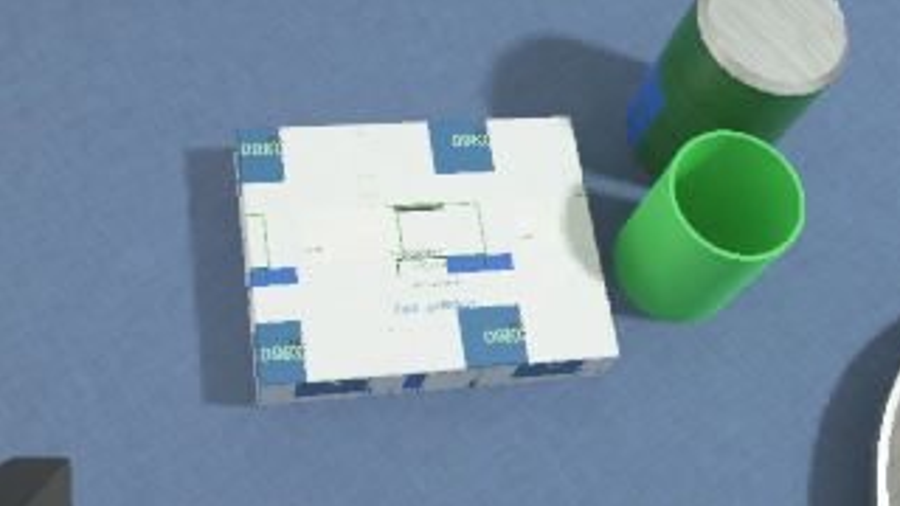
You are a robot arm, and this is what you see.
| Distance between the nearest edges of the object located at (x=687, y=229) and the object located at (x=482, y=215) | 0.7 inches |
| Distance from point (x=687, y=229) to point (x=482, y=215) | 3.9 inches |
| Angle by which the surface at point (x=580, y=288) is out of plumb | 90° |
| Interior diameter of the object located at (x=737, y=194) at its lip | 2.4 inches |
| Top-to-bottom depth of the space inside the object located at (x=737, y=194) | 3.1 inches |
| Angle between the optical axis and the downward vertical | 26° |
